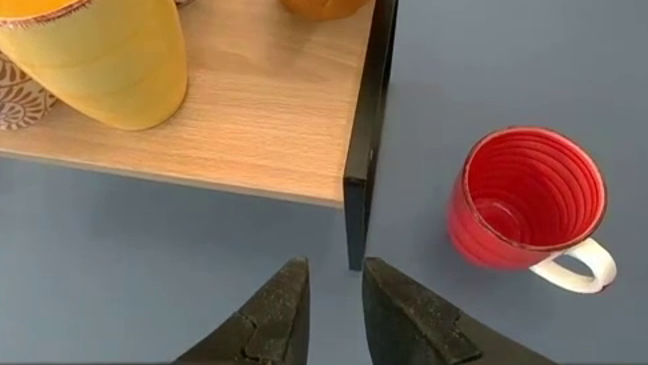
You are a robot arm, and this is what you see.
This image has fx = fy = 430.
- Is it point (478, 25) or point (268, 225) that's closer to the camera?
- Point (268, 225), it seems.
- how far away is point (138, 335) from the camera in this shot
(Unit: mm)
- 351 mm.
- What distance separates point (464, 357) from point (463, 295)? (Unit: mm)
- Looks like 319 mm.
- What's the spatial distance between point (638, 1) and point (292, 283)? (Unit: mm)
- Looks like 555 mm.
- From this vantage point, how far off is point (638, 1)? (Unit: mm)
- The depth is 478 mm.
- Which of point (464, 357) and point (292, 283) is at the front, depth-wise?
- Point (464, 357), it seems.
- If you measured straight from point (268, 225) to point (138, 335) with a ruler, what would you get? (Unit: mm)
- 145 mm
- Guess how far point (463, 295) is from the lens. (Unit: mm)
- That's 357 mm.
